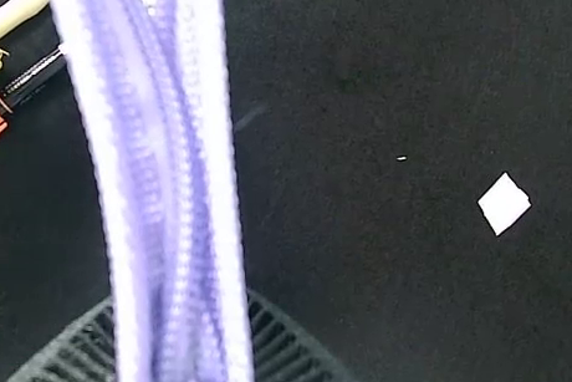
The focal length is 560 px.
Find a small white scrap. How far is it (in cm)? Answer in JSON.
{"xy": [504, 200], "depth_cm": 27.5}
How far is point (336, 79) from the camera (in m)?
0.269
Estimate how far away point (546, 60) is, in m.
0.274
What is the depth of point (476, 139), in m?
0.273
